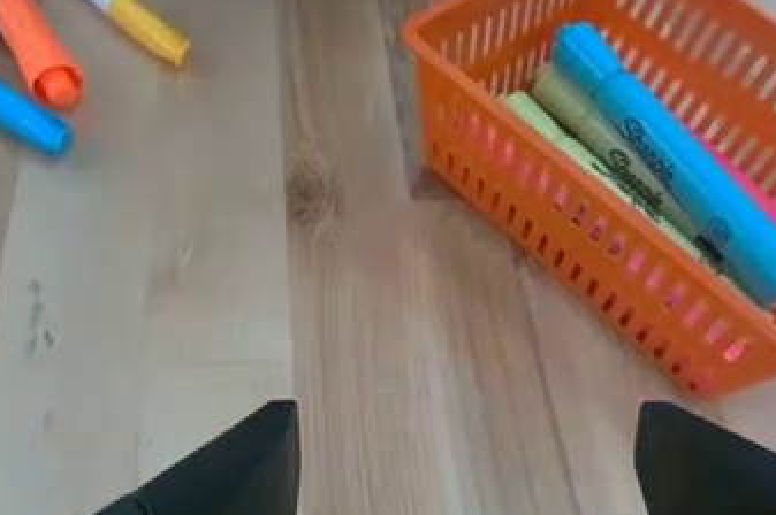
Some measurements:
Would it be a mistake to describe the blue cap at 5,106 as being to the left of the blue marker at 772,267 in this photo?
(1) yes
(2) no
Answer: (2)
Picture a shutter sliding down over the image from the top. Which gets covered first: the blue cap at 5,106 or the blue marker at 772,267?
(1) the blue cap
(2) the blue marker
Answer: (1)
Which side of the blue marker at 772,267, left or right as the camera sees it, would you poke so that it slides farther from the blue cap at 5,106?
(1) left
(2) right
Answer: (1)
